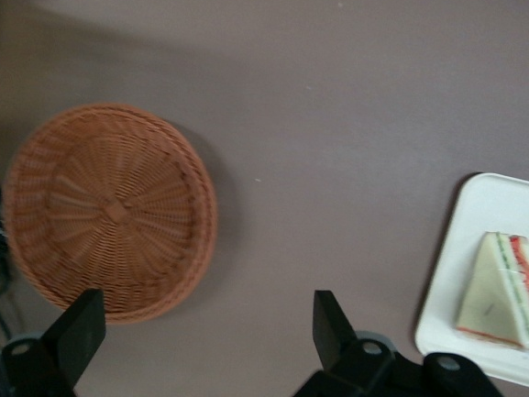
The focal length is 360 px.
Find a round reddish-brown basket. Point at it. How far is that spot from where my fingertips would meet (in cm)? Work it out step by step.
Where the fingertips would meet: pixel (211, 295), depth ≈ 16.3 cm
Round reddish-brown basket: pixel (110, 206), depth ≈ 50.2 cm
Forward = object depth − fingertip depth = 50.2 − 16.3 = 33.9 cm
Right of the fingertips ≈ -16.8 cm
Down from the fingertips ≈ -1.7 cm
Distance = √(forward² + right² + down²) = √(33.9² + (-16.8)² + (-1.7)²) = 37.9 cm
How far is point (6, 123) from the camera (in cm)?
52.4
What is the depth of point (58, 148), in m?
0.490
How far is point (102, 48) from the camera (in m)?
0.500
